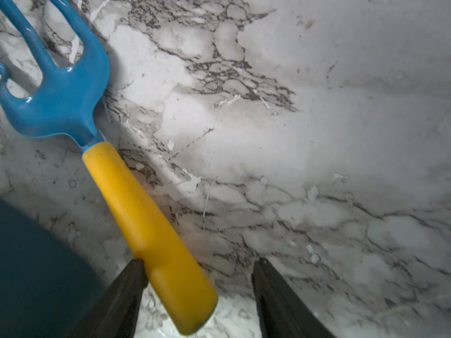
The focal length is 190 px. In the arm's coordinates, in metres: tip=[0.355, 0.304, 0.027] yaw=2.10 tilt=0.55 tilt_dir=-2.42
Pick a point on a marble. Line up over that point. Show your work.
Marble: pixel (287, 119)
Going straight down, the gripper lands at: (199, 272)
Gap right in the image ≈ 0.049 m
Gap up in the image ≈ 0.077 m
Image right, in the arm's axes = (cos(yaw), sin(yaw)) = (cos(2.10), sin(2.10)) = (-0.505, 0.863)
Image up, in the arm's axes = (-sin(yaw), cos(yaw)) = (-0.863, -0.505)
Move = gap right × image right + gap up × image up = 0.049 × (-0.505, 0.863) + 0.077 × (-0.863, -0.505) = (-0.091, 0.003) m
Goal = tip + move = (0.355, 0.304) + (-0.091, 0.003) = (0.264, 0.307) m
Distance to move = √((-0.091)² + 0.003²) = 0.091 m
Lined up already (within 0.02 m)? 0.091 ≥ 0.02, so no
